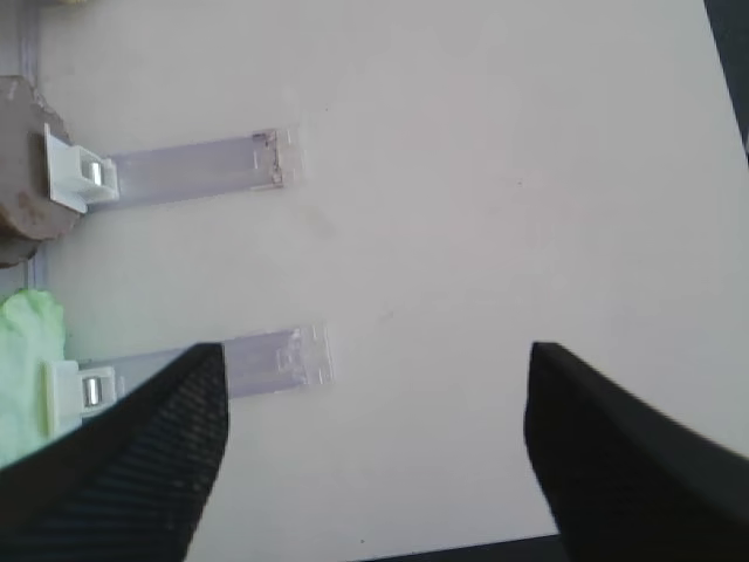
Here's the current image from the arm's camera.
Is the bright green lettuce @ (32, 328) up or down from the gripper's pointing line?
Down
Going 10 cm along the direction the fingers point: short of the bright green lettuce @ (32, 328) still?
Yes
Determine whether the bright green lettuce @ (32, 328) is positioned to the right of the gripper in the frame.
No
